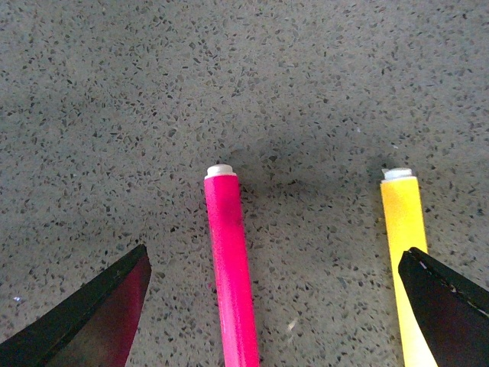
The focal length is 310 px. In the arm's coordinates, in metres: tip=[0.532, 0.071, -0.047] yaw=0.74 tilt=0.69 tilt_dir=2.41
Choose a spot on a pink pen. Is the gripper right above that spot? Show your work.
Pink pen: pixel (238, 330)
Where the gripper would land: (268, 250)
Offset right in the image ≈ -0.013 m
Offset up in the image ≈ -0.033 m
Image right, in the arm's axes = (cos(yaw), sin(yaw)) = (cos(0.74), sin(0.74)) = (0.738, 0.674)
Image up, in the arm's axes = (-sin(yaw), cos(yaw)) = (-0.674, 0.738)
Move = offset right × image right + offset up × image up = -0.013 × (0.738, 0.674) + (-0.033) × (-0.674, 0.738) = (0.013, -0.033) m
Goal = tip + move = (0.532, 0.071) + (0.013, -0.033) = (0.545, 0.038) m
Length of the move = √(0.013² + (-0.033)²) = 0.035 m
Lined up (within 0.02 m)? 0.035 ≥ 0.02, so no
